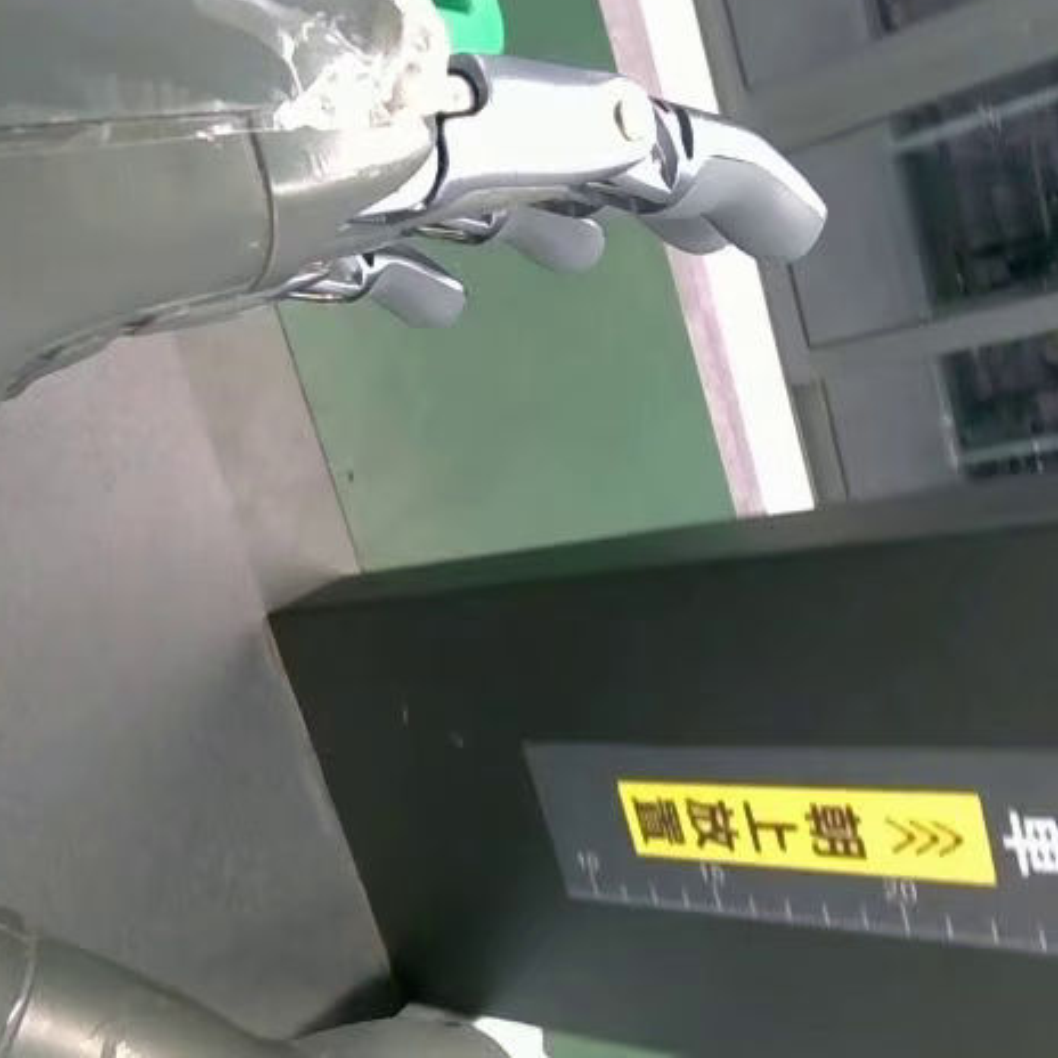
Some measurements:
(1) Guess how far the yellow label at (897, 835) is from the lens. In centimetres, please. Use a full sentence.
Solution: The depth of the yellow label at (897, 835) is 22.3 centimetres.
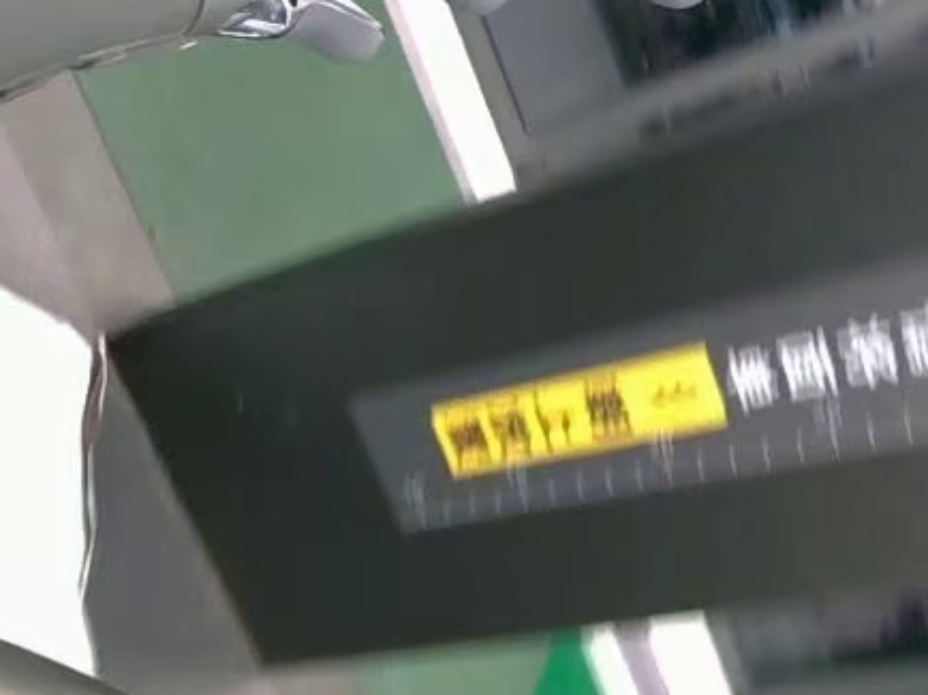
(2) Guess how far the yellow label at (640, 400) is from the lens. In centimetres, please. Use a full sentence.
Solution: The depth of the yellow label at (640, 400) is 27.6 centimetres.
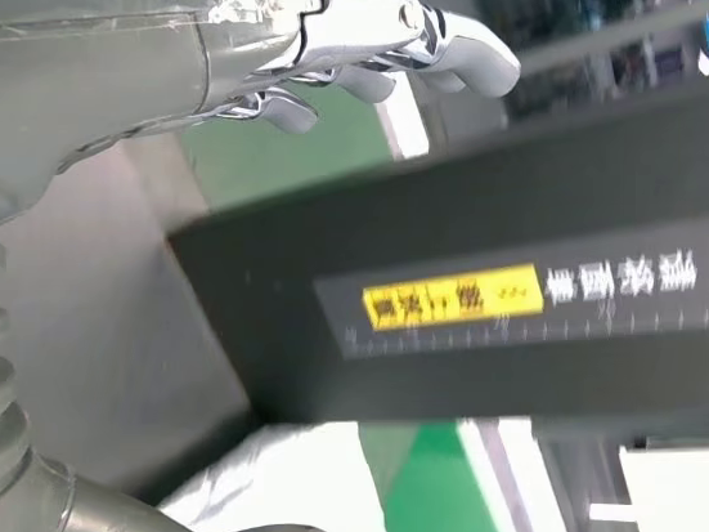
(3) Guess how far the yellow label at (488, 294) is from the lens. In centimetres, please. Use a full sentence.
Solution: The depth of the yellow label at (488, 294) is 27.1 centimetres.
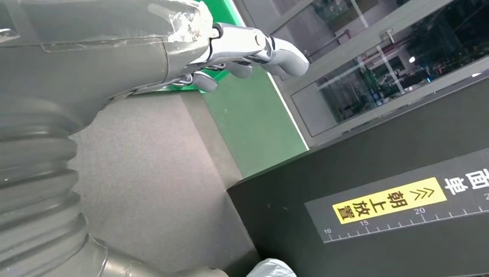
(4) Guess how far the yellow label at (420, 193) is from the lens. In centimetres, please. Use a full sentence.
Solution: The depth of the yellow label at (420, 193) is 21.5 centimetres.
